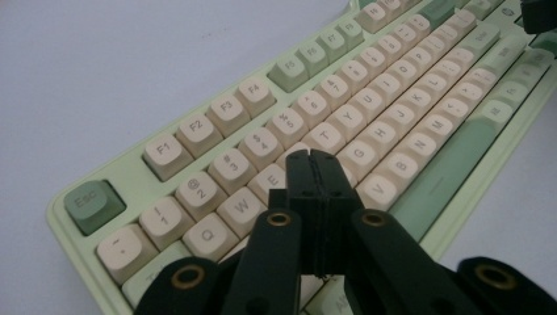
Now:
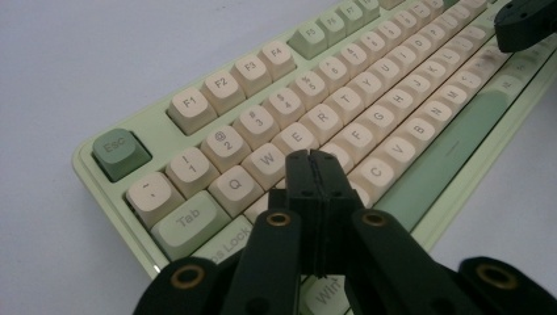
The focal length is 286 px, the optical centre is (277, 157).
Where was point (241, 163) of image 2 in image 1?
[216, 210]
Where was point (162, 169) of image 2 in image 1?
[135, 221]
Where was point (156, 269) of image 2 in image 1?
out of view
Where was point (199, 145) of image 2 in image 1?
[173, 193]
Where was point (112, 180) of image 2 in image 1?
[84, 233]
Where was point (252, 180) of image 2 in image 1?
[227, 229]
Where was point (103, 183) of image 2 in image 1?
[75, 237]
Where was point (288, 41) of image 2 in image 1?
[267, 74]
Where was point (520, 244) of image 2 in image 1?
hidden
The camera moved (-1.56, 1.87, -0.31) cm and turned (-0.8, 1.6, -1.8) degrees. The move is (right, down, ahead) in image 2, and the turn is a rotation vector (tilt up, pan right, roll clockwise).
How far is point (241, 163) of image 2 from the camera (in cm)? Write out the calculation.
In image 1: (216, 210)
Lens distortion: small
Without the rotation = (216, 210) rotated by (0.8, -1.6, 1.8) degrees = (206, 204)
Parallax in y = 204 - 163 = 41 px
Pixels from centre = 204 - 157 = 47 px
Depth = (focal length · move down - pixels from centre · move ahead) / parallax = (286 · 1.87 - 47 · (-0.31)) / 41 = (534.82 - (-14.57)) / 41 = 549.39 / 41 = 13.4 cm
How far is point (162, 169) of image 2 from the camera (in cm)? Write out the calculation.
In image 1: (135, 221)
Lens distortion: small
Without the rotation = (135, 221) rotated by (0.8, -1.6, 1.8) degrees = (123, 213)
Parallax in y = 213 - 169 = 44 px
Pixels from centre = 213 - 157 = 56 px
Depth = (focal length · move down - pixels from centre · move ahead) / parallax = (286 · 1.87 - 56 · (-0.31)) / 44 = (534.82 - (-17.36)) / 44 = 552.18 / 44 = 12.5 cm
